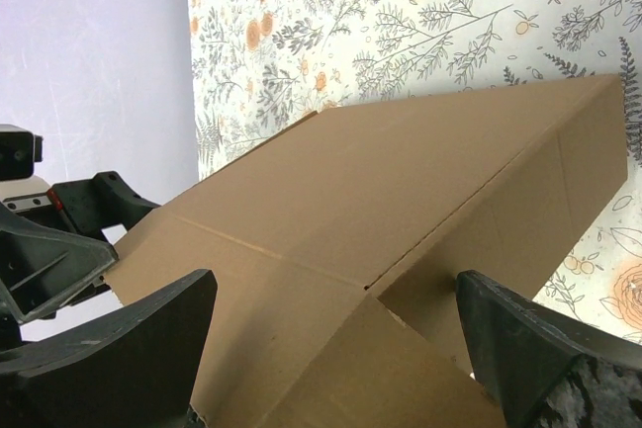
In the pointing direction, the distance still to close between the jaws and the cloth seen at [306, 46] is 38.3 cm.
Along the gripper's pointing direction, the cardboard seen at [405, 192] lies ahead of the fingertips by 4.7 cm.
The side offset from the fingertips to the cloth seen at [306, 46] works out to 3.5 cm left.
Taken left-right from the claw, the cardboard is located 3.0 cm right.
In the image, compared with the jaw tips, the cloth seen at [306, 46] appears higher.
